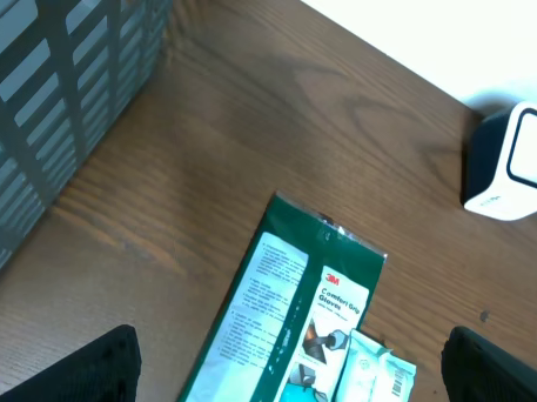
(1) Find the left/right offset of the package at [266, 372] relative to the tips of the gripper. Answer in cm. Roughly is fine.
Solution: 2 to the left
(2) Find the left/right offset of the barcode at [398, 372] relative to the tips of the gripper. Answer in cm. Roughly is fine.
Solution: 11 to the right
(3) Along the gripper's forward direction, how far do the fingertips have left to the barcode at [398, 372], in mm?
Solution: 200
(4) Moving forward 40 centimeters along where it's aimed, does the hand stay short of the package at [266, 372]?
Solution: No.
